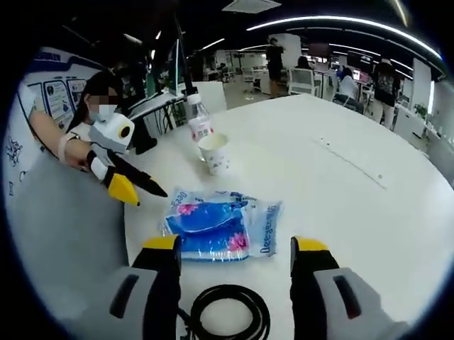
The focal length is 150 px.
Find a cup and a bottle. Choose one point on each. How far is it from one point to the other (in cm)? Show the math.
Cup: pixel (216, 166), depth ≈ 32.7 cm
Bottle: pixel (199, 122), depth ≈ 33.1 cm
Difference in the image plane ≈ 11.2 cm
Depth difference = 33.1 − 32.7 = 0.4 cm
Straight-line distance = √(difference in the image plane² + depth difference²) = √(11.2² + 0.4²) = 11.2 cm
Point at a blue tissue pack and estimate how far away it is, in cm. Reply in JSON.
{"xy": [223, 226], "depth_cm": 21.1}
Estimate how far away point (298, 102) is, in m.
0.756
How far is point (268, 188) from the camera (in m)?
0.304
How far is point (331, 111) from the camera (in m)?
0.634
